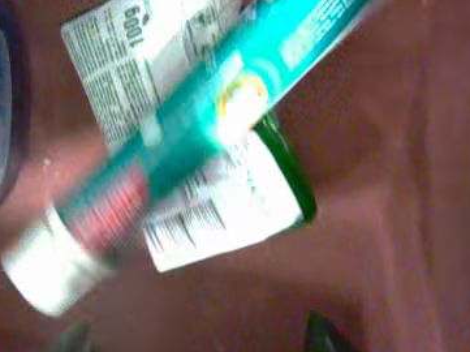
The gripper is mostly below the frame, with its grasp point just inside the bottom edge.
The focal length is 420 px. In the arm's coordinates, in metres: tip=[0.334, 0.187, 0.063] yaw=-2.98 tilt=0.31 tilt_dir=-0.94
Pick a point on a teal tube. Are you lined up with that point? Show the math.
Teal tube: pixel (302, 16)
Spot straight below the gripper: (207, 252)
Offset right in the image ≈ 0.027 m
Offset up in the image ≈ 0.076 m
Image right, in the arm's axes = (cos(yaw), sin(yaw)) = (cos(-2.98), sin(-2.98)) = (-0.987, -0.161)
Image up, in the arm's axes = (-sin(yaw), cos(yaw)) = (0.161, -0.987)
Move = offset right × image right + offset up × image up = 0.027 × (-0.987, -0.161) + 0.076 × (0.161, -0.987) = (-0.014, -0.079) m
New position = tip + move = (0.334, 0.187) + (-0.014, -0.079) = (0.320, 0.108) m
Length of the move = √((-0.014)² + (-0.079)²) = 0.080 m
Lined up (within 0.02 m)? 0.080 ≥ 0.02, so no
